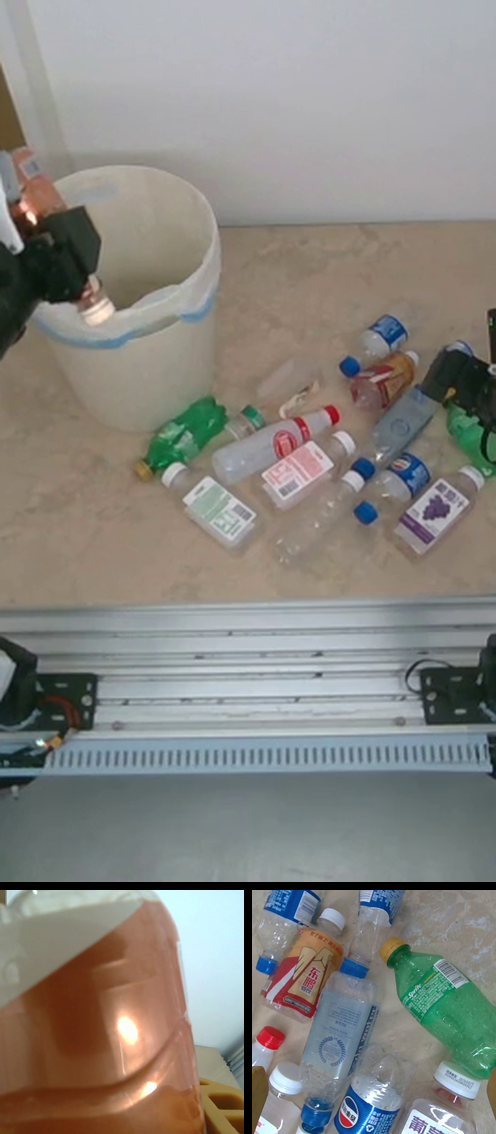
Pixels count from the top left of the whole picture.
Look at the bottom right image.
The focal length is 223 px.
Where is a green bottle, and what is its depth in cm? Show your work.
Pixel: (456, 1016)
Edge pixels: (426, 1028), (470, 979)
Span in the image = √((470 - 426)² + (1028 - 979)²) = 66 px
Real span ≈ 5.8 cm
Distance = focal length · real span / span in the image = 223 · 5.8 / 66 = 19.6 cm
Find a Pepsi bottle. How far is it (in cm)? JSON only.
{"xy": [366, 1103], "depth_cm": 19.8}
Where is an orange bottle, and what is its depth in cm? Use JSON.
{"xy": [306, 970], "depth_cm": 23.0}
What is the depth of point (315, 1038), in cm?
22.3
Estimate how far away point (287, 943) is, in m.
0.263
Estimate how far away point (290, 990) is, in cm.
22.2
